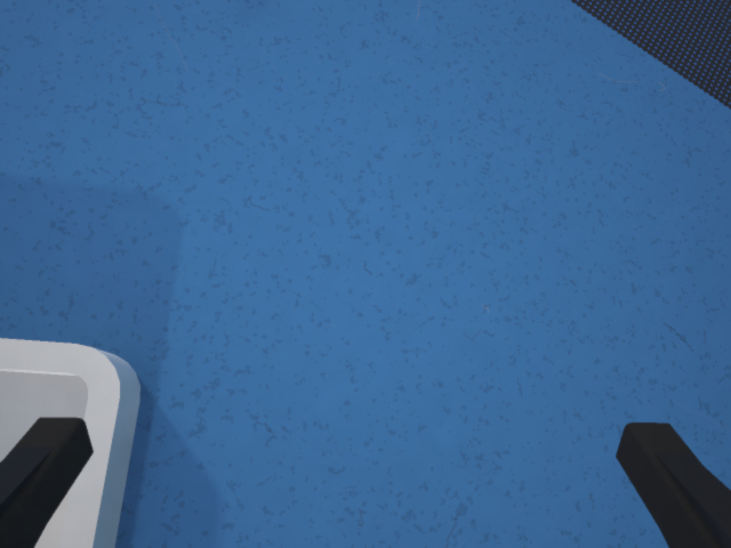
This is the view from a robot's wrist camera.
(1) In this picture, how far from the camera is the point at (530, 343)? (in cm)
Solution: 18.3 centimetres from the camera.
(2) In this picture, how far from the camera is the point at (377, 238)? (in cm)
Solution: 18.3 centimetres from the camera.
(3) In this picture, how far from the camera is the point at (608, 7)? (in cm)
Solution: 122.3 centimetres from the camera.
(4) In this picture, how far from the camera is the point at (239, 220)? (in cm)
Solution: 17.6 centimetres from the camera.
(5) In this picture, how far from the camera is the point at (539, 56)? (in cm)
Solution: 21.7 centimetres from the camera.
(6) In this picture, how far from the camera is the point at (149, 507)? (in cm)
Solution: 14.9 centimetres from the camera.
